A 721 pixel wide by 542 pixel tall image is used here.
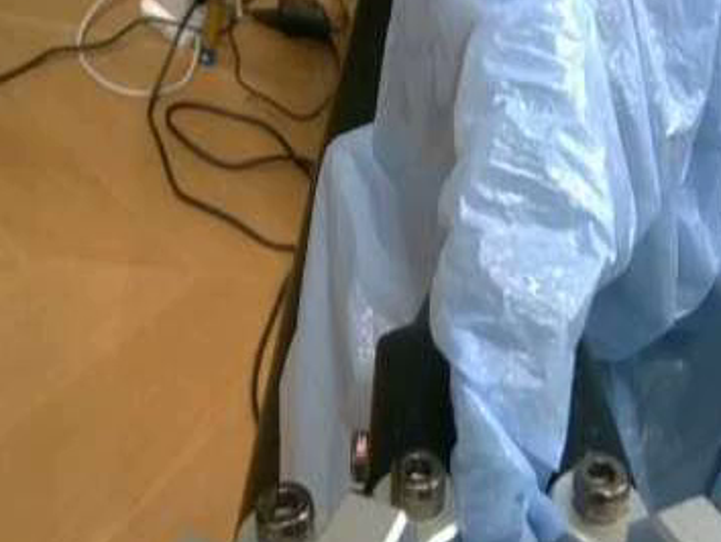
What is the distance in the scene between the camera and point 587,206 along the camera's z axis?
0.359ft

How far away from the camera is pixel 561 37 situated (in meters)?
0.117

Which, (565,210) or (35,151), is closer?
(565,210)

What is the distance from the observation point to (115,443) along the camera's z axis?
695mm

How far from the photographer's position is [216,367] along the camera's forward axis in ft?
2.551

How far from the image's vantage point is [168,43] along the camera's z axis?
1105 millimetres

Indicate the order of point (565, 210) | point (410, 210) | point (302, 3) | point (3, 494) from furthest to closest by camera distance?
point (302, 3)
point (3, 494)
point (410, 210)
point (565, 210)

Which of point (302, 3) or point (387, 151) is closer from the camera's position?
point (387, 151)

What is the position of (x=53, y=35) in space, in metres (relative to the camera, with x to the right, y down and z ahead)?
(-0.455, -0.263, 1.042)

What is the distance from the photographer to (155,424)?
2.356 ft

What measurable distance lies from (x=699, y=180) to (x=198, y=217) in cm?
80.0

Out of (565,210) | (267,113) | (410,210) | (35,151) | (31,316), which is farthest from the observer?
(267,113)

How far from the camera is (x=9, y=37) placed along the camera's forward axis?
1.014 metres

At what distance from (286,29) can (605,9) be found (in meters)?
1.150

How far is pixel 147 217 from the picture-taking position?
2.900 ft

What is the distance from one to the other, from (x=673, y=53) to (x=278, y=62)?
3.516 ft

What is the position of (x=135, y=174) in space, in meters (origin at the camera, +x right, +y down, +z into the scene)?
(-0.299, -0.096, 0.922)

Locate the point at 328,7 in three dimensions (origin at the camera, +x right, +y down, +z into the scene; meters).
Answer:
(-0.055, -0.381, 1.303)

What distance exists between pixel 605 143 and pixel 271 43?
3.696 feet

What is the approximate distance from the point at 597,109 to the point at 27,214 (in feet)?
2.773

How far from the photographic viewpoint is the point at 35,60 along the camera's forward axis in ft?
3.290

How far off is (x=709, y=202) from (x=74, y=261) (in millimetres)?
776

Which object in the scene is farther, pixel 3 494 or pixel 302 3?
pixel 302 3
